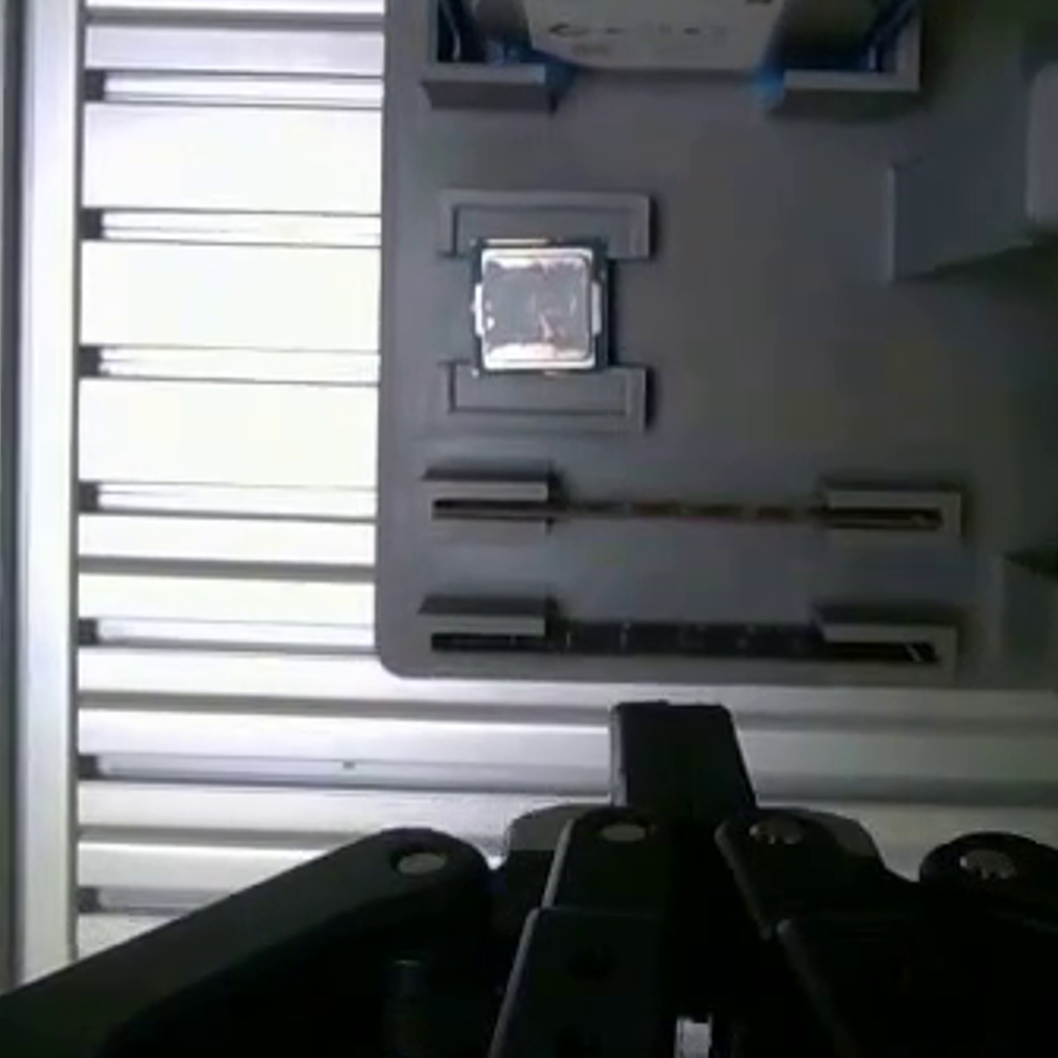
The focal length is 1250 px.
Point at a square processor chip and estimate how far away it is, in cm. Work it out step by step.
Position in the image: (536, 303)
Edges: (473, 308), (602, 308)
Size in pixels = 602 − 473 = 129 px
Actual size ≈ 3.5 cm
Distance from the camera = focal length × actual size / size in pixels = 1250 × 3.5 / 129 = 33.9 cm
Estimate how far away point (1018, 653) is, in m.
0.349
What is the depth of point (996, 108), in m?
0.236
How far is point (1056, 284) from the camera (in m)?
0.347
